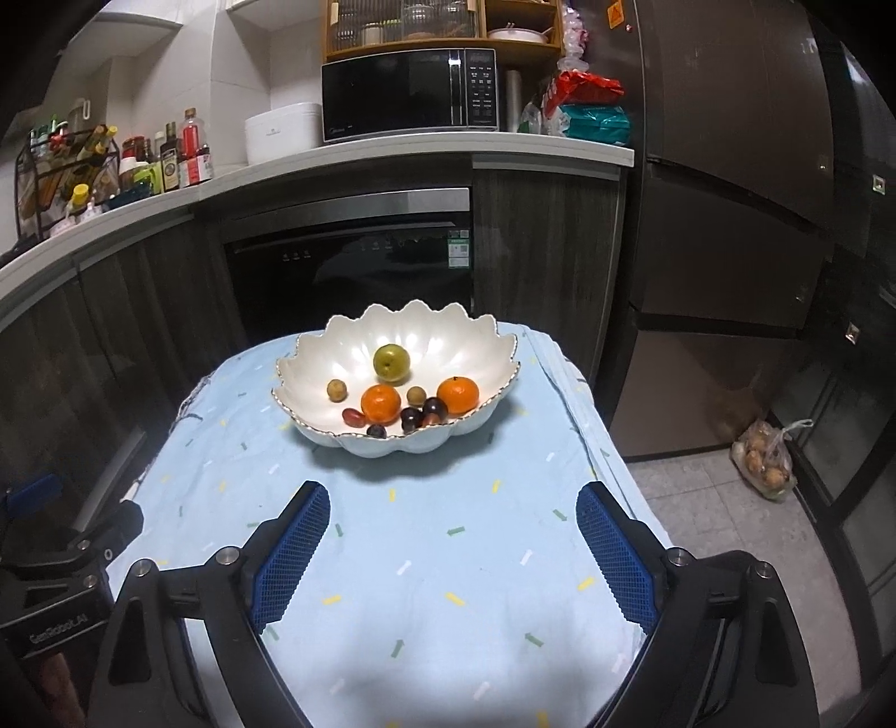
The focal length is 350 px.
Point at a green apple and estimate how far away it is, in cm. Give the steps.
Position in the image: (391, 363)
Edges: (373, 364), (410, 364)
Size in pixels = 410 − 373 = 37 px
Actual size ≈ 4.7 cm
Distance = focal length × actual size ÷ size in pixels = 350 × 4.7 ÷ 37 = 44.5 cm
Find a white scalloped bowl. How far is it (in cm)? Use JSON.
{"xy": [476, 342], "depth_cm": 45.3}
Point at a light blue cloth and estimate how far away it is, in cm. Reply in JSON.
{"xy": [437, 538], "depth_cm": 26.8}
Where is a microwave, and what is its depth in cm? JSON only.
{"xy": [409, 93], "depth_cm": 60.6}
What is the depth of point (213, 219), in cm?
59.4
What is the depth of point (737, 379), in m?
0.725
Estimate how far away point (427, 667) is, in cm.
17.5
